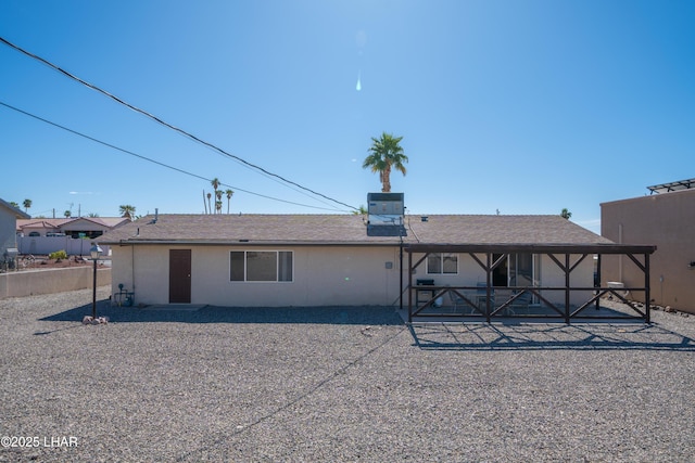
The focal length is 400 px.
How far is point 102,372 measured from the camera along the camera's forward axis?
6.18m

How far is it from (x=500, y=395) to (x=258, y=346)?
4576 mm

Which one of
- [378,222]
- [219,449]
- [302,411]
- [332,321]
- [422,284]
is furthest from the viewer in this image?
[378,222]

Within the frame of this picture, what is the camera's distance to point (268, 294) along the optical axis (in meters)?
12.7

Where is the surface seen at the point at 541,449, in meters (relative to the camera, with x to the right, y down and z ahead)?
(1.93, 2.18, 4.00)

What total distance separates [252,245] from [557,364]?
8.78m

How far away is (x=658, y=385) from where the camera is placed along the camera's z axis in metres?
5.84

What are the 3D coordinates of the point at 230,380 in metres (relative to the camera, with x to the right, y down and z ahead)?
(-1.73, 2.21, 5.94)

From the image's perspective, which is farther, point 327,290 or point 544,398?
point 327,290

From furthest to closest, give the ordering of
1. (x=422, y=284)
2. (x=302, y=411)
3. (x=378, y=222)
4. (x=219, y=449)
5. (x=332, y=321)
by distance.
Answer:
(x=378, y=222)
(x=422, y=284)
(x=332, y=321)
(x=302, y=411)
(x=219, y=449)

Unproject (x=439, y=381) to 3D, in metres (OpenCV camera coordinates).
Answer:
(1.37, 2.24, 5.98)

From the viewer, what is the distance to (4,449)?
12.6 feet

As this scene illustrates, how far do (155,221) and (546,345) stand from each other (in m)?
13.4

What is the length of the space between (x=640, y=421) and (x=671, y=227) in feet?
36.2

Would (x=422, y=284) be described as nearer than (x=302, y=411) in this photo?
No

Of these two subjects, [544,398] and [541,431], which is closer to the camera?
[541,431]

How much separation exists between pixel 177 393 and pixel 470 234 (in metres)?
10.7

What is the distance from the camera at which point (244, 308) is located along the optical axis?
12.4 meters

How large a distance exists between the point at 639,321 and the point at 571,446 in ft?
28.3

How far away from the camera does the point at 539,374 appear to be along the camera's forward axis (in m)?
6.30

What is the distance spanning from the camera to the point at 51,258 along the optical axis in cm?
2702

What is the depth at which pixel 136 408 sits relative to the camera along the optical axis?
4.85 metres

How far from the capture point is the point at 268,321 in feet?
34.3
